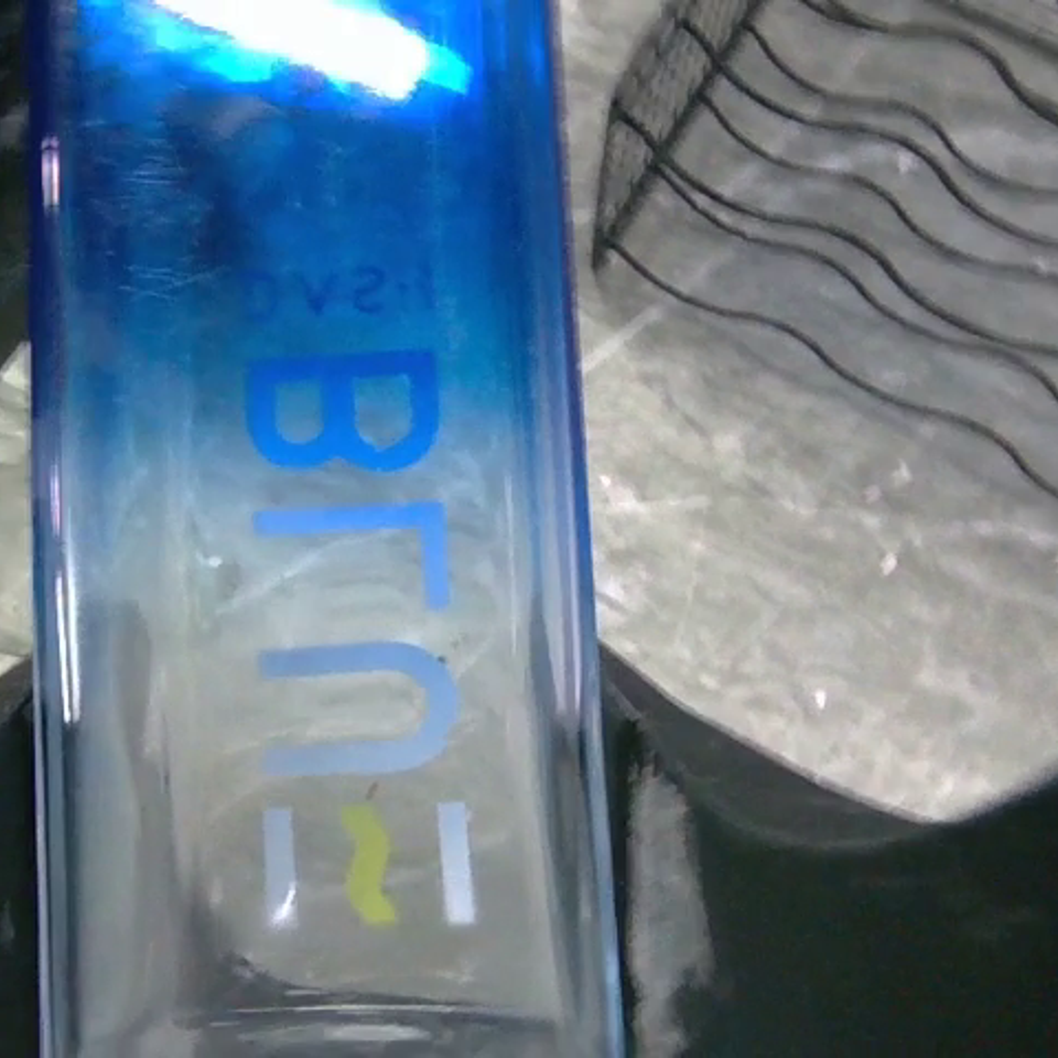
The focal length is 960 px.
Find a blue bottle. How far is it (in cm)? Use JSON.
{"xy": [327, 832], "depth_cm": 9.1}
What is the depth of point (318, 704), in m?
0.09
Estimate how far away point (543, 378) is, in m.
0.10
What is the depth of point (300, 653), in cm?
9.4
